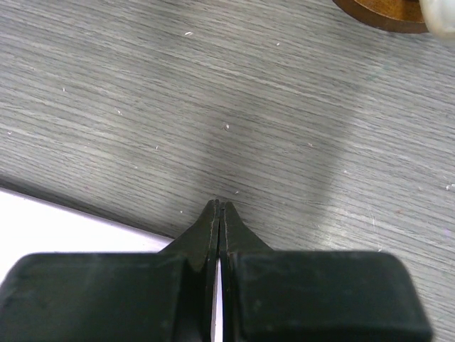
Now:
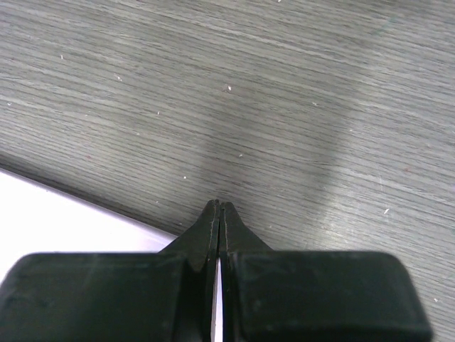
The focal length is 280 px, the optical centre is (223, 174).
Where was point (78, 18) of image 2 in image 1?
[81, 53]
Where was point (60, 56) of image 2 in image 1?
[62, 88]
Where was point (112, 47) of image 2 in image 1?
[113, 82]
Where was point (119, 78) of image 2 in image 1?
[120, 112]
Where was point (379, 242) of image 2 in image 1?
hidden
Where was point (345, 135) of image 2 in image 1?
[340, 176]
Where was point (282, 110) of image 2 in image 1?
[278, 149]
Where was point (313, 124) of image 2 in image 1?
[309, 164]
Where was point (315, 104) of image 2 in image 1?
[310, 145]
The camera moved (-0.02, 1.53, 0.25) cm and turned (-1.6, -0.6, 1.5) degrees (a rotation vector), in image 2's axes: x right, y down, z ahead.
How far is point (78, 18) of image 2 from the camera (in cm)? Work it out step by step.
Match in image 1: (81, 53)
Lens distortion: small
Without the rotation = (81, 53) rotated by (1.6, 0.6, -1.5) degrees = (80, 48)
Parallax in y = 48 - 18 = 30 px
Pixels from centre = 48 - 174 = -126 px
Depth = (focal length · move down - pixels from centre · move ahead) / parallax = (280 · 1.53 - (-126) · 0.25) / 30 = (428.4 - (-31.5)) / 30 = 459.9 / 30 = 15.3 cm
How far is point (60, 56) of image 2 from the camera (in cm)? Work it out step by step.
Match in image 1: (62, 88)
Lens distortion: small
Without the rotation = (62, 88) rotated by (1.6, 0.6, -1.5) degrees = (62, 84)
Parallax in y = 84 - 56 = 28 px
Pixels from centre = 84 - 174 = -90 px
Depth = (focal length · move down - pixels from centre · move ahead) / parallax = (280 · 1.53 - (-90) · 0.25) / 28 = (428.4 - (-22.5)) / 28 = 450.9 / 28 = 16.1 cm
